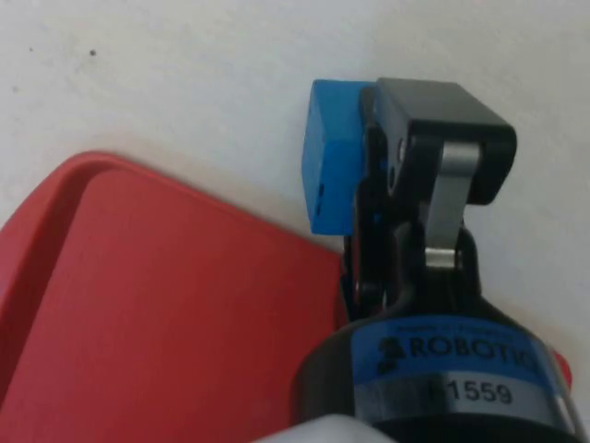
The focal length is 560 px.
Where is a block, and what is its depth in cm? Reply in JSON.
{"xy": [331, 169], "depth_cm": 23.7}
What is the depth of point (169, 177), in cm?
30.6
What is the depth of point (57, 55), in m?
0.287
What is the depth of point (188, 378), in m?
0.379
